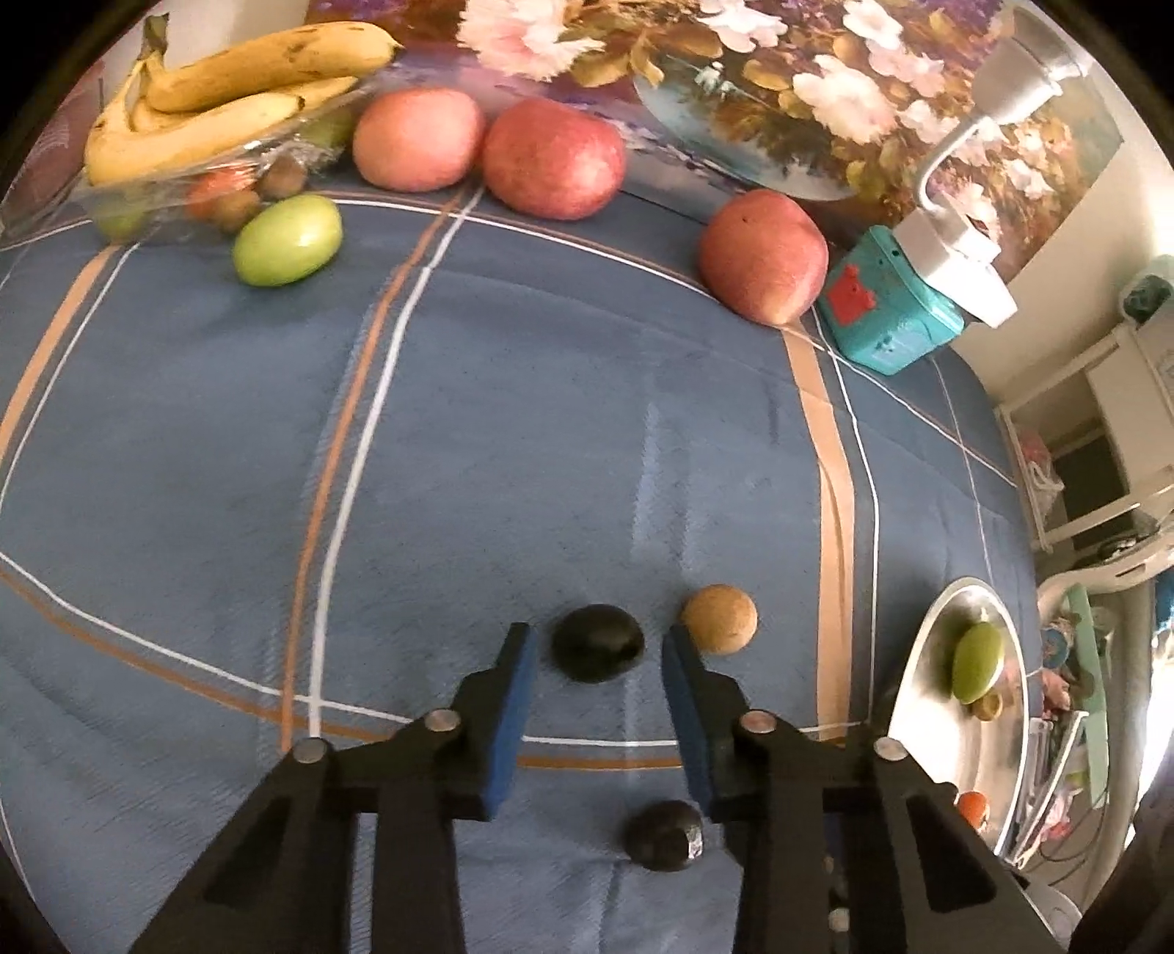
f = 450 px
Can you tell me which is farther away, the glossy green oval fruit at (288, 239) or the steel plate at (929, 661)? Tell me briefly. Answer: My answer is the steel plate.
50 mm: is the dark plum-like fruit at (599, 643) wider than that? Return a boolean. Answer: False
what is distance between the tan round fruit at (721, 618) and the dark plum-like fruit at (599, 643)
Tell me briefly. Answer: Roughly 44 mm.
Roughly how far is the glossy green oval fruit at (288, 239) from the blue plaid cloth at (478, 441) in the actual scene? Tell me briefly. Answer: That's roughly 119 mm.
